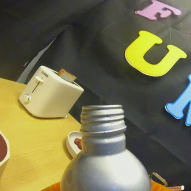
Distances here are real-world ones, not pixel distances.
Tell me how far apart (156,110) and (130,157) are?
2.130 ft

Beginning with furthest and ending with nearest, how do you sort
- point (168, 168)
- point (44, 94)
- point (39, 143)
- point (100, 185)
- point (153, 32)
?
point (153, 32) → point (168, 168) → point (44, 94) → point (39, 143) → point (100, 185)

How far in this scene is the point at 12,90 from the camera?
491 mm

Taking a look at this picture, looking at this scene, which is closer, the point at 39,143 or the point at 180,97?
the point at 39,143

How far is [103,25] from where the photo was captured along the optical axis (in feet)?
2.92

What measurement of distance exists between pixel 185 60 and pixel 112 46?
1.411 feet

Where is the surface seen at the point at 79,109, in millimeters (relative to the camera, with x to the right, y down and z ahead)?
(-89, 88, 789)

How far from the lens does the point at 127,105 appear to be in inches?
28.24

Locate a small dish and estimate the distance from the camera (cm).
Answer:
(71,144), 35.0 cm

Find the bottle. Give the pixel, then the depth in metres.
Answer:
[105,188], 0.064 metres

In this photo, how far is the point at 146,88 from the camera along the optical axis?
2.336 feet

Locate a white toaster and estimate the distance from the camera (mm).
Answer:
[50, 93], 413 mm

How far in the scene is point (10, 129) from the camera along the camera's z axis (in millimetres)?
285

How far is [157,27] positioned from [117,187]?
0.99 meters

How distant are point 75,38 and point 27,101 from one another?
70.3 centimetres

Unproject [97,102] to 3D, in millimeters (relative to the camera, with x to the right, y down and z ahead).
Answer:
(10, 44, 768)

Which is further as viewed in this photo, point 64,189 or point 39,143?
point 39,143

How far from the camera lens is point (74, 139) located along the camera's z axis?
1.335 feet

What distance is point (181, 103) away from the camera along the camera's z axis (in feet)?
2.10

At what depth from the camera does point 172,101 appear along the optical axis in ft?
2.15
